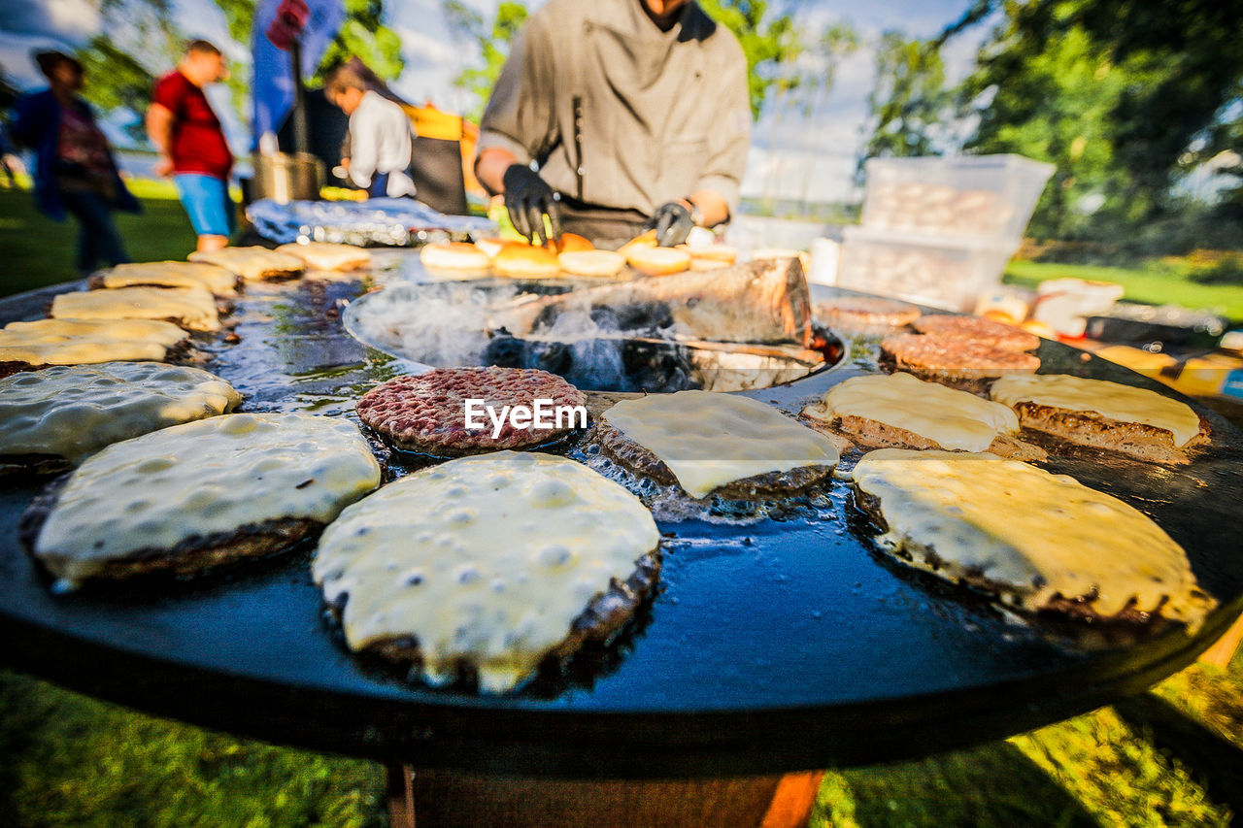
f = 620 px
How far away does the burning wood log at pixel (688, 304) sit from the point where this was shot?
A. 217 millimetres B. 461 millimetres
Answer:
B.
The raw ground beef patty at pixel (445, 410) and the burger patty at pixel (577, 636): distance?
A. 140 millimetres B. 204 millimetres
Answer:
A.
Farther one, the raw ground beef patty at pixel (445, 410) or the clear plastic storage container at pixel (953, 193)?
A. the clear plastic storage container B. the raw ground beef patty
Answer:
A.
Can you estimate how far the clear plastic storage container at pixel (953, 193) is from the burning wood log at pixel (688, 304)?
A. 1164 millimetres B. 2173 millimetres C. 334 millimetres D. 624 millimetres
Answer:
A.
